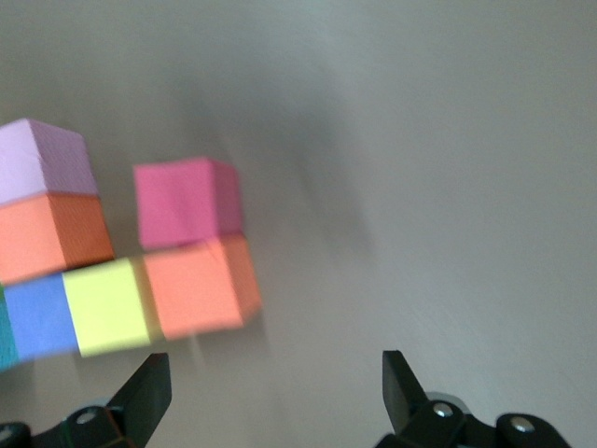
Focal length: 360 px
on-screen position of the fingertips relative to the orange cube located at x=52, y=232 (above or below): Below
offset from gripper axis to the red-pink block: 0.070m left, then 0.068m up
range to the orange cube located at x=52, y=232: 0.281m
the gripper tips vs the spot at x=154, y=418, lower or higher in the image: Higher
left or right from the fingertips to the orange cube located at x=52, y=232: Left
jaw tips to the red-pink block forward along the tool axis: 0.106m
